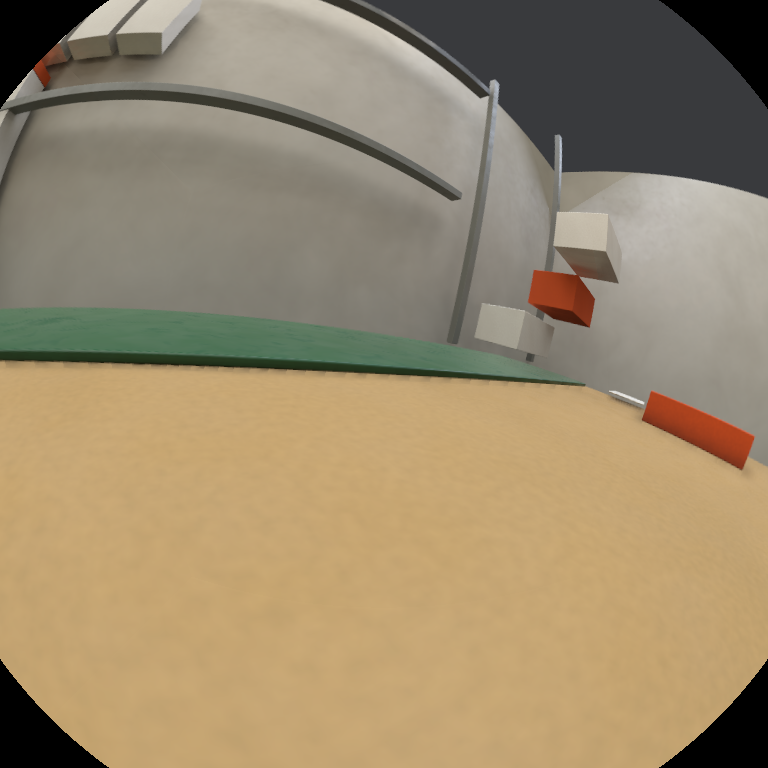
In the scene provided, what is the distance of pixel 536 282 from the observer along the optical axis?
88.6cm

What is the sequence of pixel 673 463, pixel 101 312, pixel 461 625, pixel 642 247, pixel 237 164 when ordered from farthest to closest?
pixel 642 247 > pixel 237 164 > pixel 101 312 > pixel 673 463 > pixel 461 625

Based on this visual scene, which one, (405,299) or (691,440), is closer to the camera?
(691,440)

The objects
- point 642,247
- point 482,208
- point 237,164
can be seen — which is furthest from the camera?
point 642,247

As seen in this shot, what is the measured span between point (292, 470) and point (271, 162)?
0.905m

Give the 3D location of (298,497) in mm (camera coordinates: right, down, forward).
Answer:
(-21, 28, 65)

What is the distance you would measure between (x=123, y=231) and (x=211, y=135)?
35.7 cm

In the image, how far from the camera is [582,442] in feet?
0.509

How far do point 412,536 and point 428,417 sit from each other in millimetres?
91

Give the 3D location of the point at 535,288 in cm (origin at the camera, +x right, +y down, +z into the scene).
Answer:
(54.9, -34.6, 89.1)

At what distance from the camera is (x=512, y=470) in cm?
10.3

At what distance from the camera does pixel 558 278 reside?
81.5cm

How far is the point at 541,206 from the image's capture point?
1407 mm

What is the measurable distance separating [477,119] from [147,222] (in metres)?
1.474

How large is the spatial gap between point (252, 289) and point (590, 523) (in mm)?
850

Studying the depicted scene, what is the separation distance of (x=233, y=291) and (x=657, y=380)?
1977 millimetres

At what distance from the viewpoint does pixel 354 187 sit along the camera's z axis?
0.777 m

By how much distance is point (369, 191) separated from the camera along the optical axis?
810 millimetres

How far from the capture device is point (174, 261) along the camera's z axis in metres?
0.564

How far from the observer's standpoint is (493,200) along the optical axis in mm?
1147

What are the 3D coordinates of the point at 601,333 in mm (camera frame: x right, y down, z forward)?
(1300, -302, 1338)

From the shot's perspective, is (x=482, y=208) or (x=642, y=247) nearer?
(x=482, y=208)

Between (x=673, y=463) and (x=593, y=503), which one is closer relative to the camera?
(x=593, y=503)
